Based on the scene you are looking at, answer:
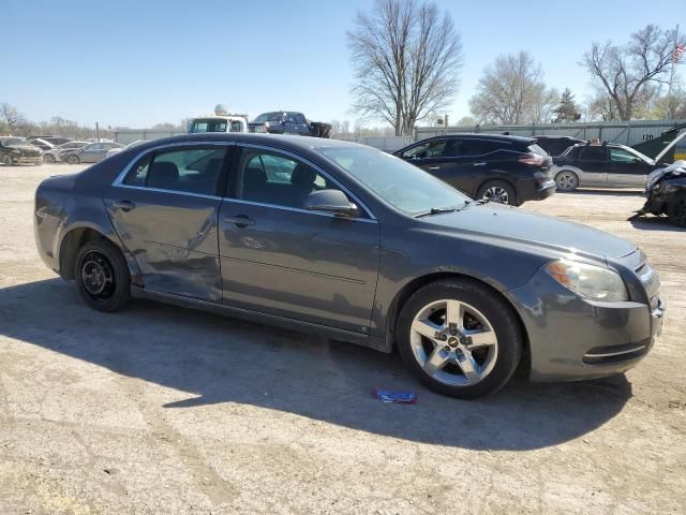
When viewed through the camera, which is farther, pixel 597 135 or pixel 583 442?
pixel 597 135

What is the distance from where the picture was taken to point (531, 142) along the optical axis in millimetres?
11617

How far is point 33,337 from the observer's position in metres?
4.32

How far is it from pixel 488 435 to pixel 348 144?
8.34 feet

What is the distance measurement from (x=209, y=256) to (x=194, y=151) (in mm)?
893

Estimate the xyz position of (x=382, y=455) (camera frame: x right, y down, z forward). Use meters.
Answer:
(0.20, 1.00, 2.81)

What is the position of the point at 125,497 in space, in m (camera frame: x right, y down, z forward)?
(-0.95, 1.05, 2.43)

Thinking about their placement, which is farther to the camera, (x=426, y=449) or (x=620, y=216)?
(x=620, y=216)

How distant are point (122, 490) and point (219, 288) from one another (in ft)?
6.13

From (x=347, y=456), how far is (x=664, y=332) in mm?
3200

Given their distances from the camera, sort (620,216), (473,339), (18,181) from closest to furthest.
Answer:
(473,339) < (620,216) < (18,181)

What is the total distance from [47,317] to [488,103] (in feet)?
258

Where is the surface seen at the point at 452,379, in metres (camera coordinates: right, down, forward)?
(0.68, 0.75, 3.41)

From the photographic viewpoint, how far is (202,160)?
14.3 ft

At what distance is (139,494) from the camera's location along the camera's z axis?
2.46 m

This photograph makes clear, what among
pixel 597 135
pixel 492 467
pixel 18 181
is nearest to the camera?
pixel 492 467

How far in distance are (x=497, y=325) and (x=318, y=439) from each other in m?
1.20

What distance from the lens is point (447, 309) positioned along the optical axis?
334 centimetres

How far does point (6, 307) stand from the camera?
504cm

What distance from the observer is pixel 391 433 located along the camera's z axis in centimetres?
302

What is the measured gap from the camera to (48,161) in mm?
32531

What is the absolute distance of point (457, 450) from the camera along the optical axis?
2.87 meters

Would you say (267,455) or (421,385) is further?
(421,385)
